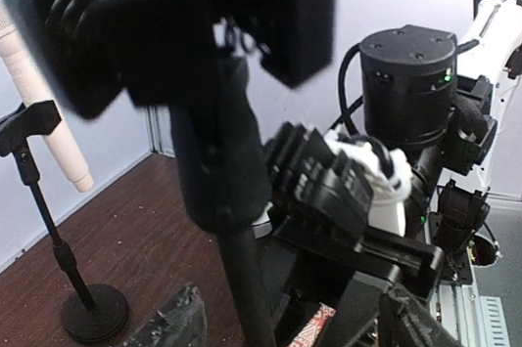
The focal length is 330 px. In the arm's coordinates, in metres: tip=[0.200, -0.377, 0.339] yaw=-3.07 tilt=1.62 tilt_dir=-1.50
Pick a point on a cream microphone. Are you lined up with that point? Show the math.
Cream microphone: pixel (23, 63)
Spot straight below the gripper: below the image
Error right in the image ≈ -0.250 m
Error up in the image ≈ 0.173 m
Image right, in the arm's axes = (cos(yaw), sin(yaw)) = (cos(-3.07), sin(-3.07)) = (-0.997, -0.072)
Image up, in the arm's axes = (-sin(yaw), cos(yaw)) = (0.072, -0.997)
Move = error right · image right + error up · image up = -0.250 · (-0.997, -0.072) + 0.173 · (0.072, -0.997) = (0.262, -0.154) m
Target = tip + move = (0.200, -0.377) + (0.262, -0.154) = (0.462, -0.531) m
Distance to move = √(0.262² + (-0.154)²) = 0.304 m
Lined up (within 0.02 m)? 0.304 ≥ 0.02, so no
